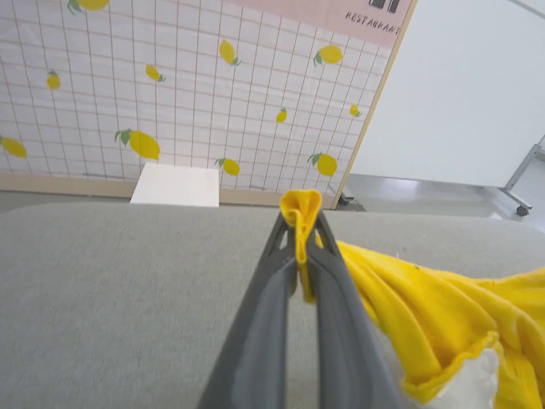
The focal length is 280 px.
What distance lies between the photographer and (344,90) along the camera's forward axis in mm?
840

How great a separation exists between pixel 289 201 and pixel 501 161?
1.79 m

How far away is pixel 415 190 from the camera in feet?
4.66

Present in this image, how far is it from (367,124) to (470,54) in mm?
558

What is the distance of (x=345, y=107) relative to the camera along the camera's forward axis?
0.87 m

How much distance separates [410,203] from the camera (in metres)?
1.30

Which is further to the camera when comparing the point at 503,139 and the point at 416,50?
the point at 503,139

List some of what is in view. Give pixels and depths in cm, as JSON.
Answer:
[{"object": "lemon-print grid panel", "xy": [97, 85], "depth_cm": 72.6}]

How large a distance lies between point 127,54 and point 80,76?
0.13 metres

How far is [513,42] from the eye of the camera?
1.00 m

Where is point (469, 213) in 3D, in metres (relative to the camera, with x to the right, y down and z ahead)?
(1.020, 0.049, 1.371)

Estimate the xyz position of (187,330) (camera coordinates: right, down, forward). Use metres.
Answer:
(-0.081, 0.120, 0.275)

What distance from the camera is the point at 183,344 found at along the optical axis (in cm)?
26.4

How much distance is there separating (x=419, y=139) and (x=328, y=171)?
0.53m

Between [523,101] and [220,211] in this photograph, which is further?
[523,101]

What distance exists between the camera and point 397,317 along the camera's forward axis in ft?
0.42

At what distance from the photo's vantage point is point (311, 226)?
3.79 inches

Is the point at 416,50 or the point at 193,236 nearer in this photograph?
the point at 193,236
